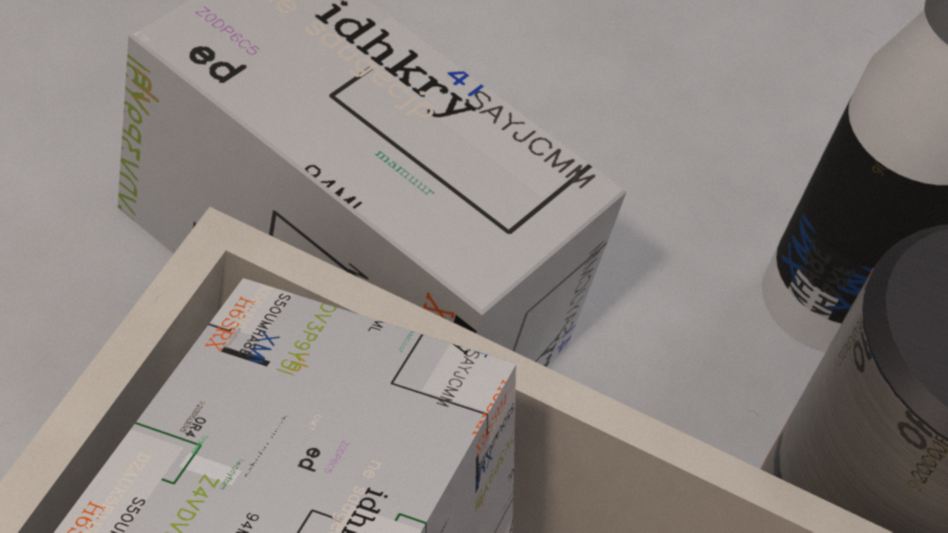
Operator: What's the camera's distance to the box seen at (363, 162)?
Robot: About 19.3 in.
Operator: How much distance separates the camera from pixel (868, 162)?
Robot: About 20.5 in.
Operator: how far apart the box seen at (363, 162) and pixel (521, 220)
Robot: About 1.7 in.
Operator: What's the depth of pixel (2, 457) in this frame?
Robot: About 19.7 in.
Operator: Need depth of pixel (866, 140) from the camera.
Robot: About 20.4 in.
